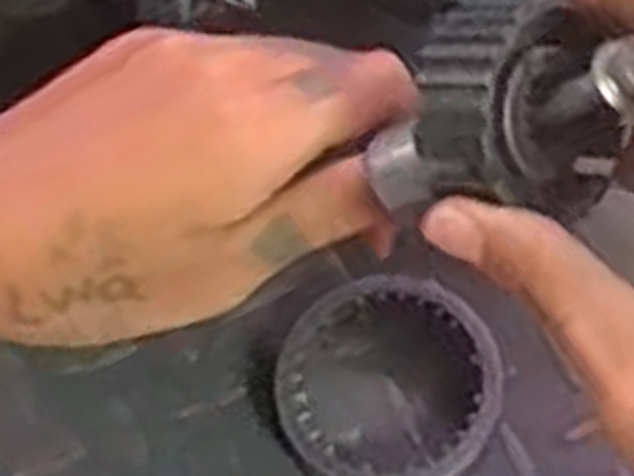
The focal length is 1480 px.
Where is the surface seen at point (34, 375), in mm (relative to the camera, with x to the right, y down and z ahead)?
(-94, 46, 502)

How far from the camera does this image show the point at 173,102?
1.306 feet

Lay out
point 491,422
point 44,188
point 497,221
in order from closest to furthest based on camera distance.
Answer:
point 497,221 < point 44,188 < point 491,422

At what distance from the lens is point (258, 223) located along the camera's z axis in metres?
0.404

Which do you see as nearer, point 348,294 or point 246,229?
point 246,229

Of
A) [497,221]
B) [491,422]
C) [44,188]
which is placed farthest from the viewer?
[491,422]

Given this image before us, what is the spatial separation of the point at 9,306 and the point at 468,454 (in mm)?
151

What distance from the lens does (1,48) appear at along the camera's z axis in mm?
557

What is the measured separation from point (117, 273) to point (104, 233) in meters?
0.012

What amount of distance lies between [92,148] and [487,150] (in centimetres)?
11.3

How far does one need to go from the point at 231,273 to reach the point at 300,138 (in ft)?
0.138

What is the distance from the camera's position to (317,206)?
1.329 ft

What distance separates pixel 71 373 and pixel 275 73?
0.480 feet

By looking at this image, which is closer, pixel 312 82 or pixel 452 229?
pixel 452 229

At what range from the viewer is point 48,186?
1.287ft

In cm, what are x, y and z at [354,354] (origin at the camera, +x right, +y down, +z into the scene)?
(1.3, 3.9, 49.6)

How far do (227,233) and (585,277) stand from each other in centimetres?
11.1

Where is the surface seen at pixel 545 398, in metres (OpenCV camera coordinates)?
(0.075, 0.052, 0.483)

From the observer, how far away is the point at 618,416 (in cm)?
32.1

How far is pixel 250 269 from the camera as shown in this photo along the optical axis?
411mm

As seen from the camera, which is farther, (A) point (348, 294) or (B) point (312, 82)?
(A) point (348, 294)

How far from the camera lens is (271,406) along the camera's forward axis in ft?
1.577

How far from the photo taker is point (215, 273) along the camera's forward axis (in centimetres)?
40.7
